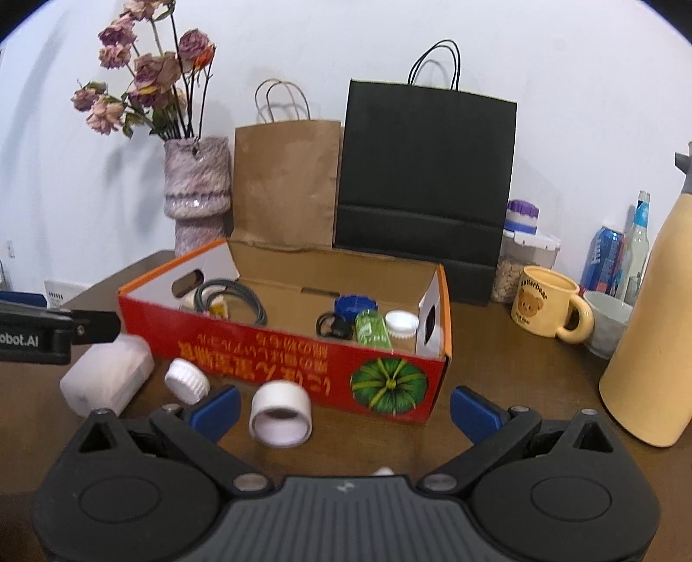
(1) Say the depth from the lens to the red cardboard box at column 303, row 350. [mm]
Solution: The red cardboard box at column 303, row 350 appears at a camera distance of 240 millimetres.
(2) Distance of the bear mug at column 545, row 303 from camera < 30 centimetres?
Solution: No
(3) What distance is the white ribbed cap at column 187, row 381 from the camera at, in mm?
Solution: Seen from the camera, the white ribbed cap at column 187, row 381 lies at a depth of 230 millimetres.
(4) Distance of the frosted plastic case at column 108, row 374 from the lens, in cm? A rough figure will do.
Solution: The camera is separated from the frosted plastic case at column 108, row 374 by 21 centimetres.
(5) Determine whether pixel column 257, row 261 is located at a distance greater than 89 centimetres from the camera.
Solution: No
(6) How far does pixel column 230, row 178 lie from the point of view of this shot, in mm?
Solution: Pixel column 230, row 178 lies at roughly 547 millimetres from the camera.
